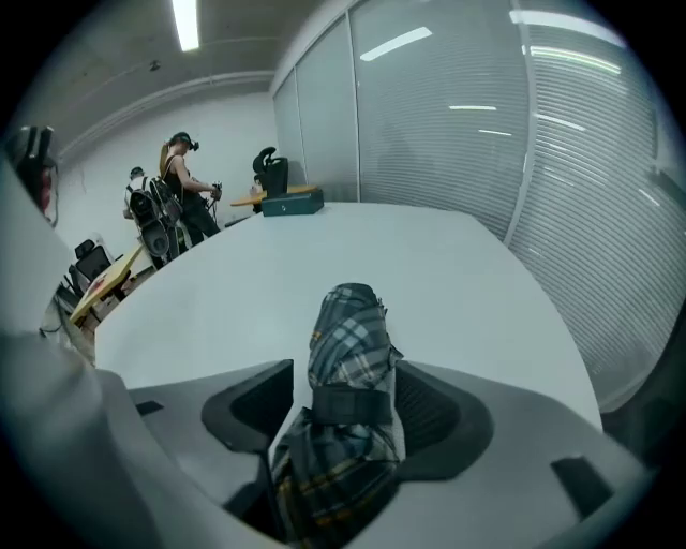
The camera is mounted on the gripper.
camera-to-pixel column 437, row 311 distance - 7.6 inches
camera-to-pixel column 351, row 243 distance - 14.3 inches
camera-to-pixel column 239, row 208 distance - 85.5 inches
